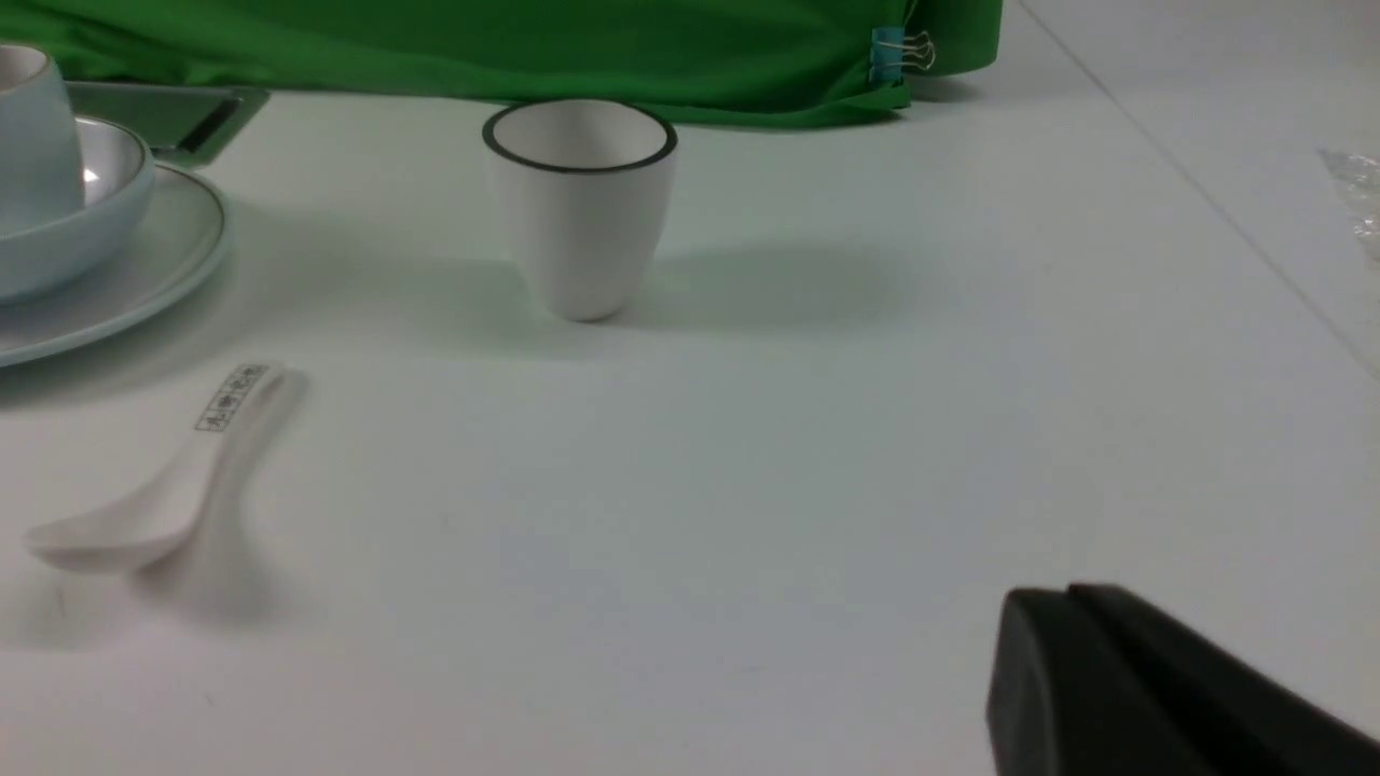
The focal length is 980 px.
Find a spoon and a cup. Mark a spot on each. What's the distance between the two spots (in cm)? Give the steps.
Spoon: at (116, 537), depth ≈ 30.1 cm
Cup: at (601, 233), depth ≈ 38.6 cm
Gap in the image plane ≈ 17.6 cm
Depth gap = 38.6 − 30.1 = 8.5 cm
Distance = √(gap in the image plane² + depth gap²) = √(17.6² + 8.5²) = 19.5 cm
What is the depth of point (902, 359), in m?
0.421
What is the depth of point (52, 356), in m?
0.380
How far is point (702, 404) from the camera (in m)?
0.385
